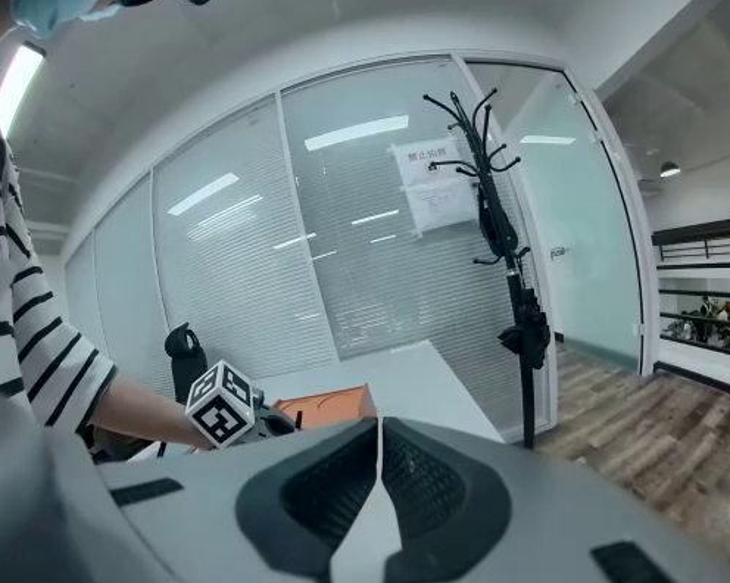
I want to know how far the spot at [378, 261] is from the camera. 1061 millimetres
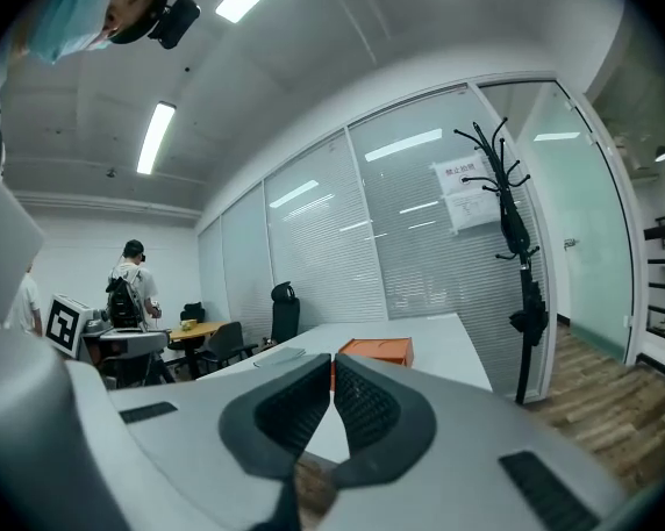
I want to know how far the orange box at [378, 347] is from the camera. 595 millimetres
